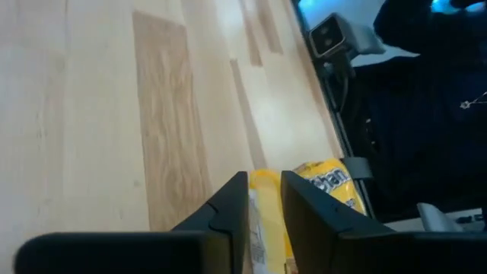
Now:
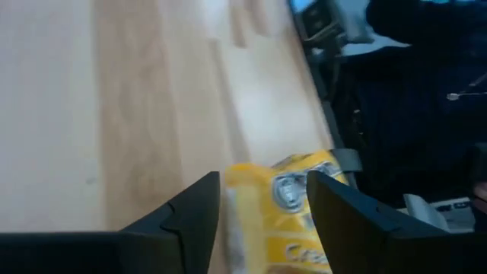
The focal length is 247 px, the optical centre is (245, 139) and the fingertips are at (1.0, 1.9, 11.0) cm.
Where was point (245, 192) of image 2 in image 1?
[265, 195]
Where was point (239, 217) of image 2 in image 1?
[261, 215]
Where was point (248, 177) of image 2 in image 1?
[267, 182]
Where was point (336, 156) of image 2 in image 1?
[346, 164]
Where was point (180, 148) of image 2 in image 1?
[207, 157]
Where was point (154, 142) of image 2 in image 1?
[186, 151]
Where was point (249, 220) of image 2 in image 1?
[269, 218]
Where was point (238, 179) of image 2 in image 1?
[257, 183]
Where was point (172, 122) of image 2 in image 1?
[200, 134]
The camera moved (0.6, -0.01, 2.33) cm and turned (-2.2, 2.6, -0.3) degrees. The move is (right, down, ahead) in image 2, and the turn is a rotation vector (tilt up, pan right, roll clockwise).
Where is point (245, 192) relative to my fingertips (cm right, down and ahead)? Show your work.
Same point in image 1: (265, 195)
Lens distortion: small
With the camera's turn undone = (265, 195) rotated by (2.2, -2.6, 0.3) degrees = (253, 185)
Parallax in x = 253 - 245 = 8 px, too small to triangulate
Depth by eye ~ 13.8 cm
Right of the camera = (x - centre x) * depth / focal length = (245 - 245) * 13.8 / 247 = 0.0 cm
Down from the camera = (y - centre y) * depth / focal length = (192 - 139) * 13.8 / 247 = 3.0 cm
From the fingertips = (right, down, depth) - fingertips = (0.0, 3.0, 13.8) - (1.0, 1.9, 11.0) = (-1.0, 1.1, 2.8) cm
Would closing now pinch that exact spot? no
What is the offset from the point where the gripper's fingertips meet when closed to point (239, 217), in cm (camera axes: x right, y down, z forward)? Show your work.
Same point in image 1: (261, 215)
Lens distortion: small
With the camera's turn undone = (261, 215) rotated by (2.2, -2.6, 0.3) degrees = (249, 205)
Parallax in y = 205 - 217 = -12 px
Pixels from centre = 205 - 139 = 66 px
Depth = (focal length * move down - pixels from centre * move ahead) / parallax = (247 * (-0.01) - 66 * 2.33) / (-12) = (-2.47 - 153.78) / (-12) = -156.25 / (-12) = 13.0 cm
Right of the camera = (x - centre x) * depth / focal length = (239 - 245) * 13.0 / 247 = -0.3 cm
Down from the camera = (y - centre y) * depth / focal length = (217 - 139) * 13.0 / 247 = 4.1 cm
From the fingertips = (right, down, depth) - fingertips = (-0.3, 4.1, 13.0) - (1.0, 1.9, 11.0) = (-1.3, 2.2, 2.0) cm
Would closing now pinch that exact spot? no
